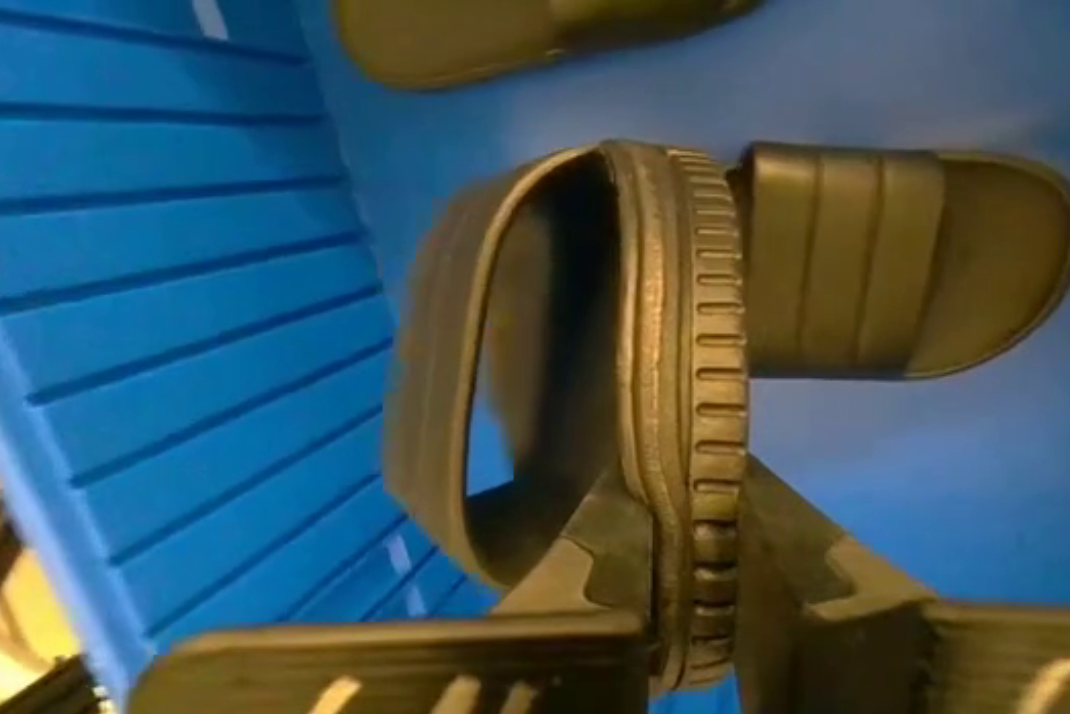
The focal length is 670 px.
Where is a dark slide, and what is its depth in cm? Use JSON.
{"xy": [913, 248], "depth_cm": 26.1}
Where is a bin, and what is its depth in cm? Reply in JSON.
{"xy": [205, 183], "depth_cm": 29.3}
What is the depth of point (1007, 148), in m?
0.27
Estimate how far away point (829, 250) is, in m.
0.26
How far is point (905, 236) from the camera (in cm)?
26.0
